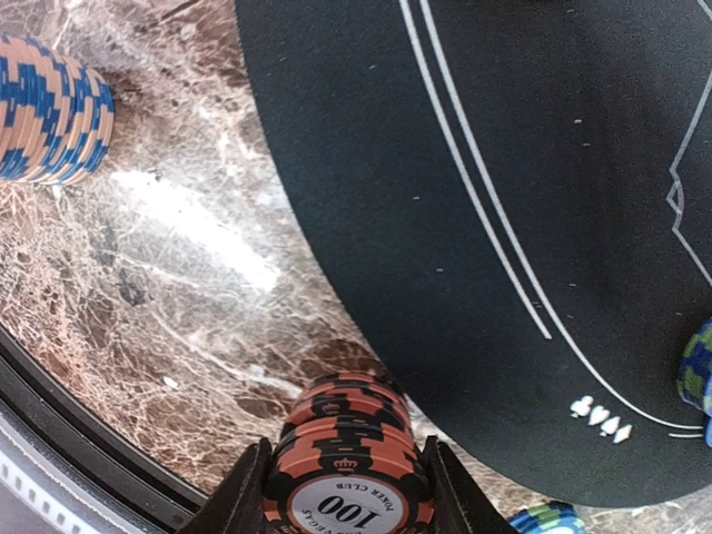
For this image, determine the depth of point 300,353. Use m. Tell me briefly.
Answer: Point 300,353 sits 0.111 metres from the camera.
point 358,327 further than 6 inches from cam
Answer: No.
